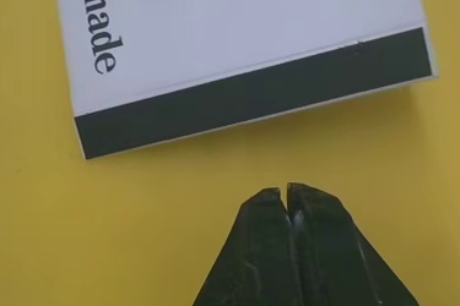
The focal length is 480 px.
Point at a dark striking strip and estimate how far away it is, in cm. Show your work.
Pixel: (390, 60)
Opposite edges: (79, 138), (427, 51)
Size in the image = √((427 − 79)² + (138 − 51)²) = 359 px
Real size ≈ 8.3 cm
Distance = focal length × real size ÷ size in the image = 480 × 8.3 ÷ 359 = 11.1 cm
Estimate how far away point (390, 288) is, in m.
0.069
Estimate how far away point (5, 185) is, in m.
0.114
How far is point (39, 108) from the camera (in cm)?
12.1
